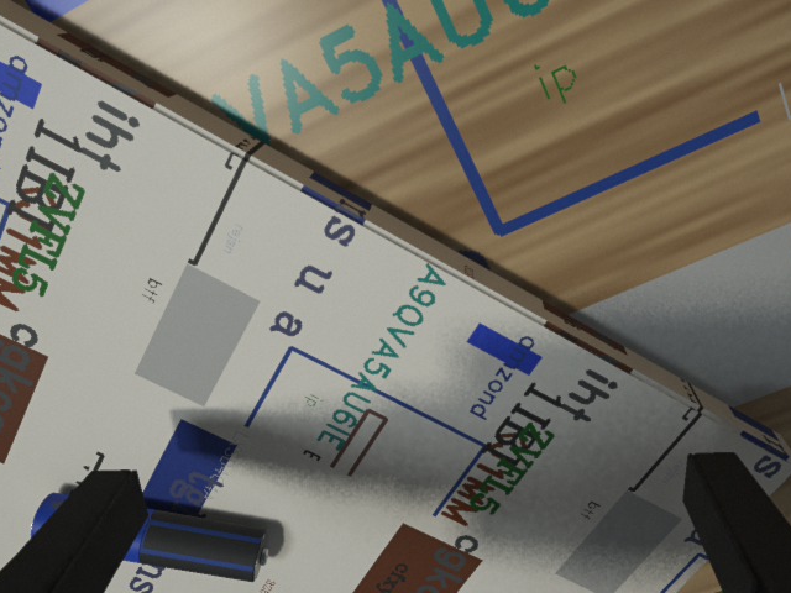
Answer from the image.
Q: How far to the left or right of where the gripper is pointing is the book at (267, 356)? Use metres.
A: 0.028 to the left
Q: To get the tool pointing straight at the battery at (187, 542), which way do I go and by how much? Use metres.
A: 0.046 to the left and 0.023 down
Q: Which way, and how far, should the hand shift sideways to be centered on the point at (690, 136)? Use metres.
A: 0.049 to the right
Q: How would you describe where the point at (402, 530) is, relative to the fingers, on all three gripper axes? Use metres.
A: 0.004 to the left, 0.027 down and 0.020 forward
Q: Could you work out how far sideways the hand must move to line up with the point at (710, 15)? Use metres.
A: 0.050 to the right
